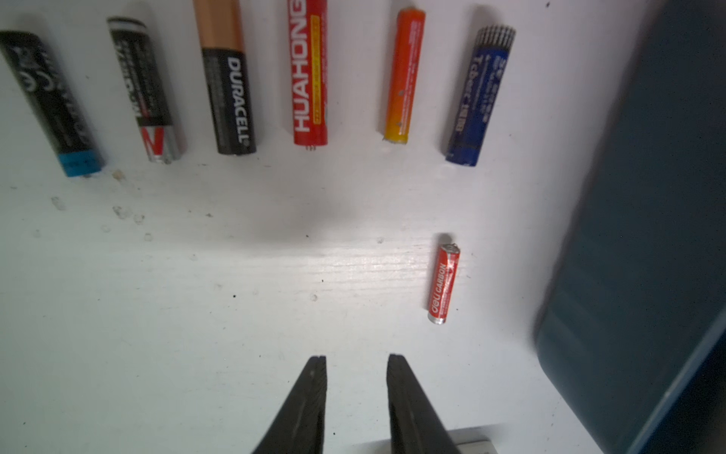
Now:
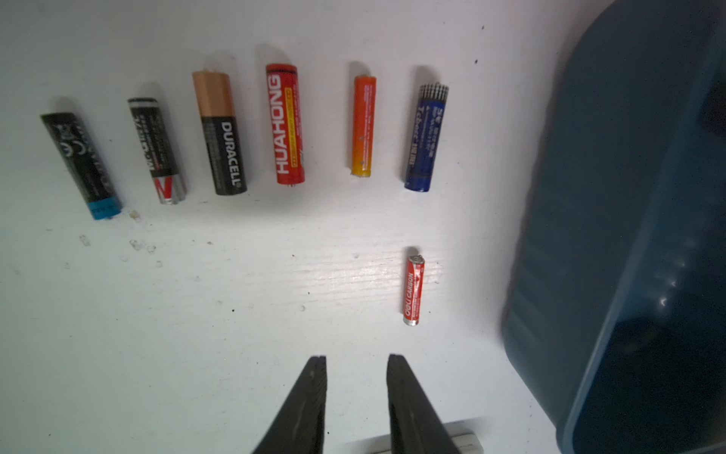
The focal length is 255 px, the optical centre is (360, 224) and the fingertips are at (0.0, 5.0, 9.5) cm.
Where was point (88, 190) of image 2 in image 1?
[57, 137]
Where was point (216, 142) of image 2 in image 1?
[220, 84]
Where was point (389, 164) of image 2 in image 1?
[429, 131]
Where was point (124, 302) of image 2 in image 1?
[107, 280]
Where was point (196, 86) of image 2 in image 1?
[196, 5]
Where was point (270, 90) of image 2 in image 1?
[292, 19]
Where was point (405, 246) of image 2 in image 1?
[438, 232]
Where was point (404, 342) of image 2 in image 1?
[425, 341]
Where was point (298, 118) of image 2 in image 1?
[324, 60]
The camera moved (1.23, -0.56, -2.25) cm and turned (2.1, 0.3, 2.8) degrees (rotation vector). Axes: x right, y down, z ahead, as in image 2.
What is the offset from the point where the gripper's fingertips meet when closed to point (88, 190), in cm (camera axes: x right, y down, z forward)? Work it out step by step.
In image 1: (57, 137)
Lens distortion: small
With the camera's turn undone = (57, 137) rotated by (-2.1, -0.3, -2.8) degrees = (53, 162)
Shift in x = 53 - 88 = -35 px
Pixels from centre = 53 - 360 = -307 px
Depth = (focal length × move right - pixels from centre × move ahead) / shift = (255 × 1.23 - (-307) × (-2.25)) / (-35) = (313.65 - 690.75) / (-35) = -377.1 / (-35) = 10.8 cm
Right of the camera = (x - centre x) × depth / focal length = (88 - 360) × 10.8 / 255 = -11.5 cm
Down from the camera = (y - centre y) × depth / focal length = (190 - 224) × 10.8 / 255 = -1.4 cm
Offset = (right, down, depth) - fingertips = (-11.5, -1.4, 10.8) - (0.0, 5.0, 9.5) = (-11.5, -6.4, 1.3) cm
If I closed now, would that point be between the fingertips? no
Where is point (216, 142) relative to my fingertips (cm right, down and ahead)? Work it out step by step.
In image 1: (220, 84)
Lens distortion: small
With the camera's turn undone = (220, 84) rotated by (-2.1, -0.3, -2.8) degrees = (215, 102)
Shift in y = 102 - 142 = -40 px
Pixels from centre = 102 - 224 = -122 px
Depth = (focal length × move down - pixels from centre × move ahead) / shift = (255 × (-0.56) - (-122) × (-2.25)) / (-40) = (-142.8 - 274.5) / (-40) = -417.3 / (-40) = 10.4 cm
Right of the camera ≈ -5.9 cm
Down from the camera ≈ -3.1 cm
Offset = (right, down, depth) - fingertips = (-5.9, -3.1, 10.4) - (0.0, 5.0, 9.5) = (-5.9, -8.1, 0.9) cm
If I closed now, would that point be between the fingertips? no
